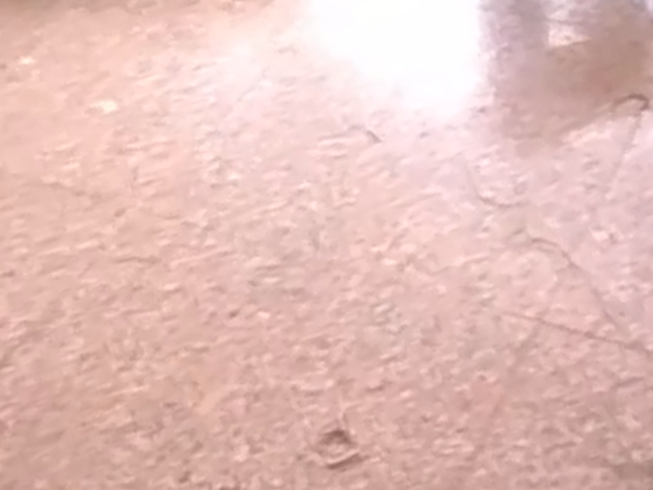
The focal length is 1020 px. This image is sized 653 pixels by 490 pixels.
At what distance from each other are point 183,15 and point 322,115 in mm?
362

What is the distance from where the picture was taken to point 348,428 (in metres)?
1.14

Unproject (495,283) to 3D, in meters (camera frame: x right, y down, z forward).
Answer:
(0.210, 0.048, 1.256)

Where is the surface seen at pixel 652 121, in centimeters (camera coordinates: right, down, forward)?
(45.9, -17.4, 138.8)

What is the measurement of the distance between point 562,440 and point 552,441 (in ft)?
0.04

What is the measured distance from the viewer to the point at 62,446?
120.1 cm

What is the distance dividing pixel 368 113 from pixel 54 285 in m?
0.49

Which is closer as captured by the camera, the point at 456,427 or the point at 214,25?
the point at 456,427

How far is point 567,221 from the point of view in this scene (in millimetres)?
1301

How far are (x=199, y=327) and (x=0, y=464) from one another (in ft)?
0.86

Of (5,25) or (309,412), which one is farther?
(5,25)

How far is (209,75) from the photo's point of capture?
5.366 feet

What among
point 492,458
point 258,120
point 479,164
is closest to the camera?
point 492,458

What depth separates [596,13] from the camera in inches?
63.30

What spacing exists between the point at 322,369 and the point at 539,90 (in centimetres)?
56.4

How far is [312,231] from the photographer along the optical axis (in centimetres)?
137.0

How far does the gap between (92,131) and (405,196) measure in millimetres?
515

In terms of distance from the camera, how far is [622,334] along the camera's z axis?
1157 mm

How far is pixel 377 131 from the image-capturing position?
146.6cm

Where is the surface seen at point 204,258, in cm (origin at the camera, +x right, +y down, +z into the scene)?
(-15.5, 1.7, 136.4)

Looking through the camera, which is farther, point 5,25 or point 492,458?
point 5,25

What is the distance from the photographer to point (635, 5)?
1575mm

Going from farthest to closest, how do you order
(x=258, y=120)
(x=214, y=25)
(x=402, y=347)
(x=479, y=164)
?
(x=214, y=25)
(x=258, y=120)
(x=479, y=164)
(x=402, y=347)
